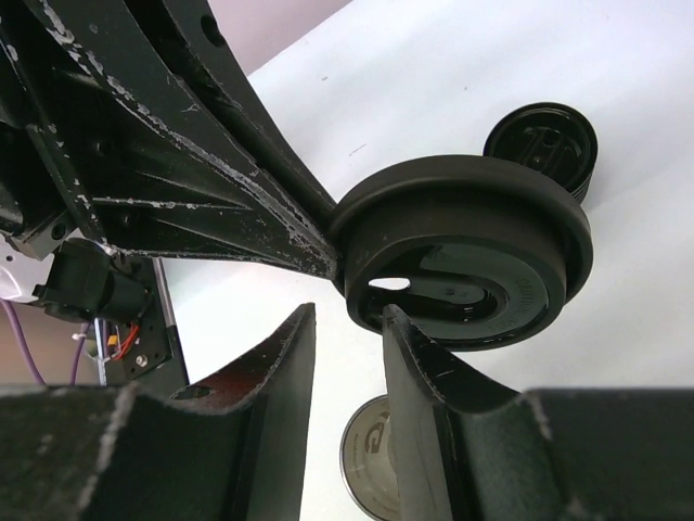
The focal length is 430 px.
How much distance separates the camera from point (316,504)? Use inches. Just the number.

16.0

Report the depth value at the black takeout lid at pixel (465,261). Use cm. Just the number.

12.8

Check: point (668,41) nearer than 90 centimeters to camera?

Yes

